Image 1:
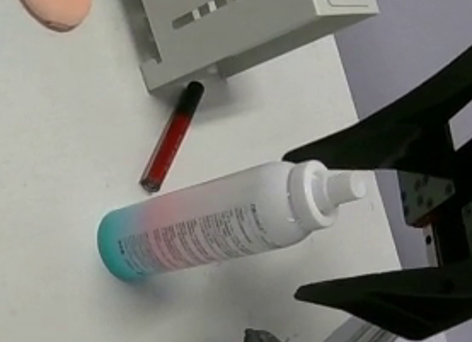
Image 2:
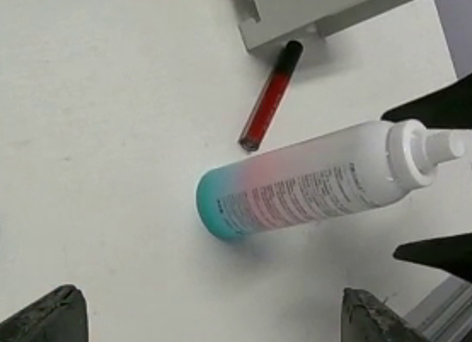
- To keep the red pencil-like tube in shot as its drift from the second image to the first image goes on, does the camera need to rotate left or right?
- left
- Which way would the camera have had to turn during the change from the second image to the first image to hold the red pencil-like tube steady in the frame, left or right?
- left
